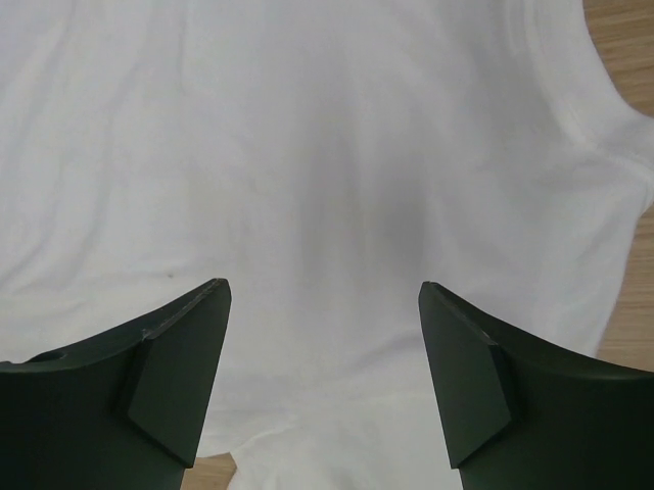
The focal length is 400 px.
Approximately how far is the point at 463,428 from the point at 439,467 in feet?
0.52

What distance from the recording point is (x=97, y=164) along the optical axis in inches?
10.55

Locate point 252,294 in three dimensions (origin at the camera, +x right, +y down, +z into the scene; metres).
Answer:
(-0.048, 0.031, 0.252)

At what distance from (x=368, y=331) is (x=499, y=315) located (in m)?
0.07

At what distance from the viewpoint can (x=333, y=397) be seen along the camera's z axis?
0.25 meters

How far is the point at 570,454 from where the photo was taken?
6.2 cm

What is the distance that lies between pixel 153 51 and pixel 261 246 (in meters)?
0.14

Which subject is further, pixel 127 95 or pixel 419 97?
pixel 127 95

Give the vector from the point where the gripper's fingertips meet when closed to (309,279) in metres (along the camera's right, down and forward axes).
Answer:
(-0.009, 0.003, 0.093)

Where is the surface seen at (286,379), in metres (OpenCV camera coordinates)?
(-0.027, 0.085, 0.253)

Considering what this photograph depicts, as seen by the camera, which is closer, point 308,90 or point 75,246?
point 308,90

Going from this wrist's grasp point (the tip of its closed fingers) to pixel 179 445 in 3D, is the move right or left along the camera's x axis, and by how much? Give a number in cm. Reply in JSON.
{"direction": "left", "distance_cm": 3.7}

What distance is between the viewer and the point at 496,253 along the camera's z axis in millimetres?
215

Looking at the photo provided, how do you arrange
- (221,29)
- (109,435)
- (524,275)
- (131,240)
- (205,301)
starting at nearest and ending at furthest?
(109,435)
(205,301)
(524,275)
(221,29)
(131,240)

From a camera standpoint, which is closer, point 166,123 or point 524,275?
point 524,275

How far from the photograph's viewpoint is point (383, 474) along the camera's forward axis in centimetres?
24.5

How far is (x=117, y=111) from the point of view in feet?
0.85

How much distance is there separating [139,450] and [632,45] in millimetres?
255

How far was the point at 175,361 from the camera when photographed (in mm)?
101

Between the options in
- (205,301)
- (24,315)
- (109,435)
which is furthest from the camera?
(24,315)

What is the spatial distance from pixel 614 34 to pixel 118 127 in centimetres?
28.6

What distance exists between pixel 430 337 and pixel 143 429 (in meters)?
0.09

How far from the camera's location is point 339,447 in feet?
0.82

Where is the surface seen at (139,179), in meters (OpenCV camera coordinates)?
(-0.124, -0.043, 0.262)

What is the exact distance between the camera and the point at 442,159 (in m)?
0.22

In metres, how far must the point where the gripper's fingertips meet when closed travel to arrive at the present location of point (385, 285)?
0.09

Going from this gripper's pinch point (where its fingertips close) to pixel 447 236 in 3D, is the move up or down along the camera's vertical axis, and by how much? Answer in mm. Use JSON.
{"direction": "up", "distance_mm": 23}
